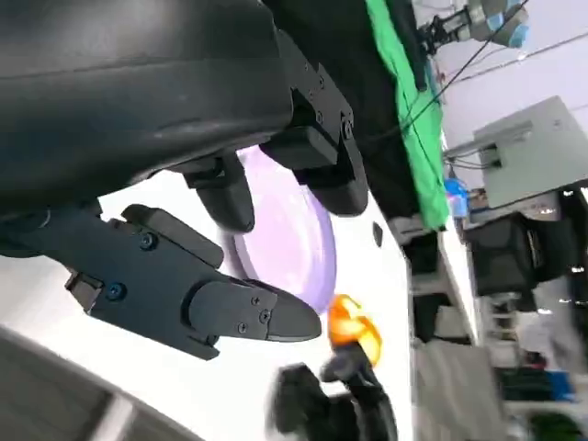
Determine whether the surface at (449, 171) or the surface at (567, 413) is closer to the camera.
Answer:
the surface at (449, 171)
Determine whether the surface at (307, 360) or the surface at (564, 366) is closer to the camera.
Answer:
the surface at (307, 360)
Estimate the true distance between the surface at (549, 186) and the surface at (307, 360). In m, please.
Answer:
roughly 1.19 meters
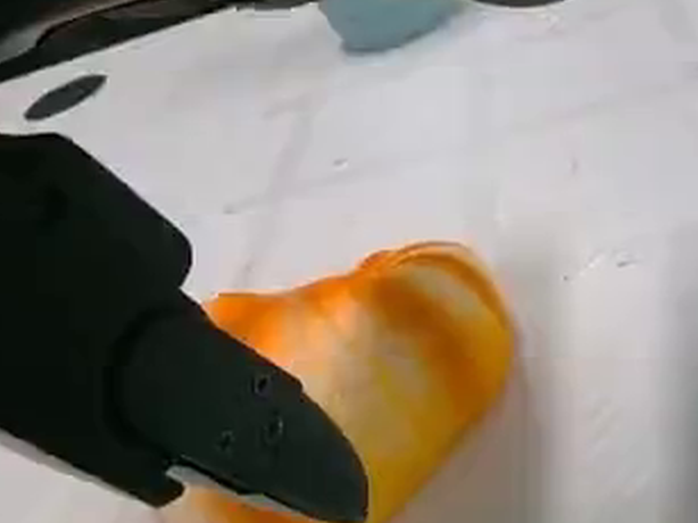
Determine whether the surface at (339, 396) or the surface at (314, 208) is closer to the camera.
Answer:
the surface at (339, 396)
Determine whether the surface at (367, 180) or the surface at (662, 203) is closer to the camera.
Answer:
the surface at (662, 203)
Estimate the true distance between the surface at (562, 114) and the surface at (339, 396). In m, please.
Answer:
roughly 0.18 meters
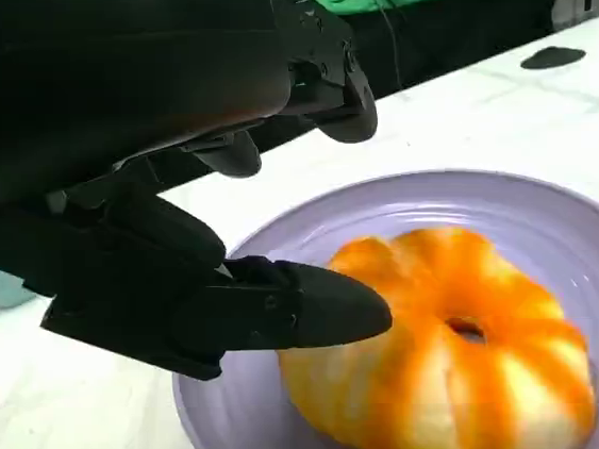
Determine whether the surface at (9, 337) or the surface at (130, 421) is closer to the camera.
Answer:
the surface at (130, 421)
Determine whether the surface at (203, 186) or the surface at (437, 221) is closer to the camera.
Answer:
the surface at (437, 221)
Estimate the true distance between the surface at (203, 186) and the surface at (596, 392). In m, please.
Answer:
roughly 0.38 meters
